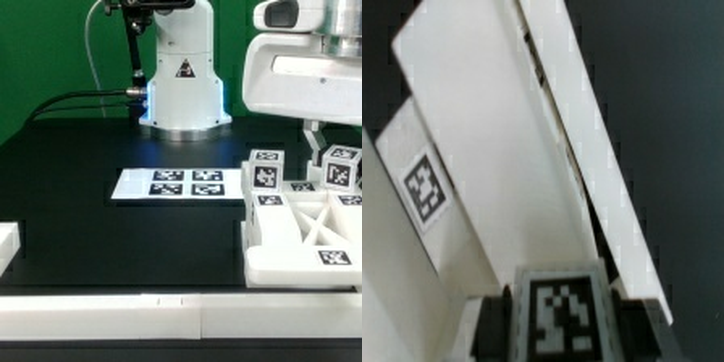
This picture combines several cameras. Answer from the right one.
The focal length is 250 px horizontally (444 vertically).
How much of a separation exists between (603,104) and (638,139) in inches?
1.20

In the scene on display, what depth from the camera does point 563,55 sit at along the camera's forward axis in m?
0.15

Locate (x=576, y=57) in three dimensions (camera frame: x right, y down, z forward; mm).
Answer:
(18, -40, 149)

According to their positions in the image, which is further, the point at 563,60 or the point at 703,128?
the point at 703,128

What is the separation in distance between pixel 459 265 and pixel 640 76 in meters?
0.15

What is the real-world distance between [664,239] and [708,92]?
0.07 meters

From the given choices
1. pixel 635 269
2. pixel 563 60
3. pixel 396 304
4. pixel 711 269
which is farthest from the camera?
pixel 711 269

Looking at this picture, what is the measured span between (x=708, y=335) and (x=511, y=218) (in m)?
0.20

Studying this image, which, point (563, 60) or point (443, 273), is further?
point (443, 273)

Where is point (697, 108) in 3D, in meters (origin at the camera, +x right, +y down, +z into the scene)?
(0.107, -0.027, 0.181)

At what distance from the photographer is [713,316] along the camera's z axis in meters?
0.21

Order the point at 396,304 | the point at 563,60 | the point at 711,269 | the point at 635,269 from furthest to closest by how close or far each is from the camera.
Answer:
the point at 711,269 > the point at 635,269 > the point at 563,60 > the point at 396,304

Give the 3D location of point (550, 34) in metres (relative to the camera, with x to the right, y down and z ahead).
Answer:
(0.003, -0.046, 0.146)

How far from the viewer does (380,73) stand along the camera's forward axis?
0.573 feet

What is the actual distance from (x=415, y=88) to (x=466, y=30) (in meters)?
0.02

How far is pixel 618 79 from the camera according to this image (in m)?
0.18

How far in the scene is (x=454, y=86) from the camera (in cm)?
8.7

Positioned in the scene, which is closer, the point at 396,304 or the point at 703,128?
the point at 396,304

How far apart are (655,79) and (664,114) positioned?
0.052 ft

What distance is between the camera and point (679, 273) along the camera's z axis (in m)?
0.20

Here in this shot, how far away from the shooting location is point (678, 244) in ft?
0.65

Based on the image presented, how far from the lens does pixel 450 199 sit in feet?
0.58

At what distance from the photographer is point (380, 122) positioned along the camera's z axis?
17.7cm
